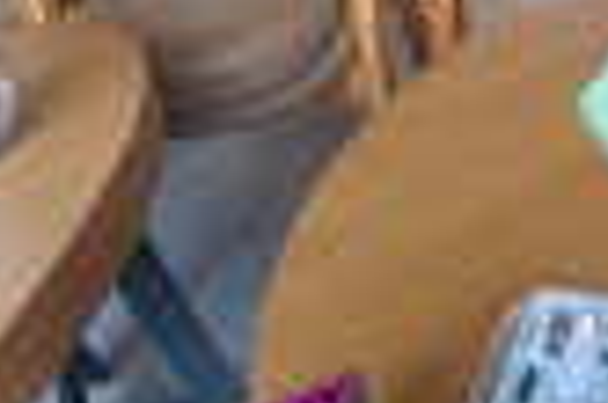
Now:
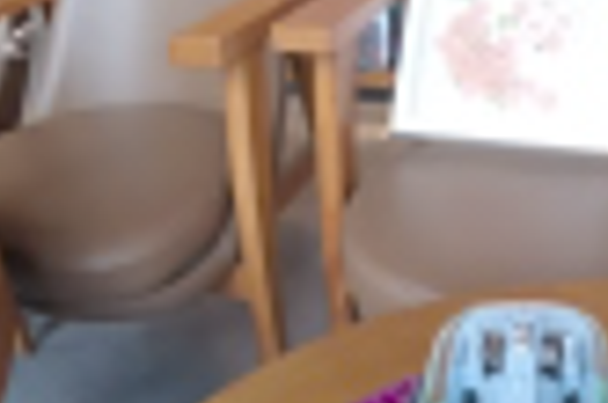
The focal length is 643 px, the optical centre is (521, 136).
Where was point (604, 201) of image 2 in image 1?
out of view
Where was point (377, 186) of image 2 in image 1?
out of view
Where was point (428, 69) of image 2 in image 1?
out of view
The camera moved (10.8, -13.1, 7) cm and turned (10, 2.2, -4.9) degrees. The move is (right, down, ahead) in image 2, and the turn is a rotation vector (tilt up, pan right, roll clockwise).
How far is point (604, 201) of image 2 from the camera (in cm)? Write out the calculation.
In image 1: out of view, so can't triangulate
Depth by eye: about 71.6 cm
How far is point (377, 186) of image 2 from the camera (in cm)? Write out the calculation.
In image 1: out of view, so can't triangulate
Depth by eye: about 72.8 cm
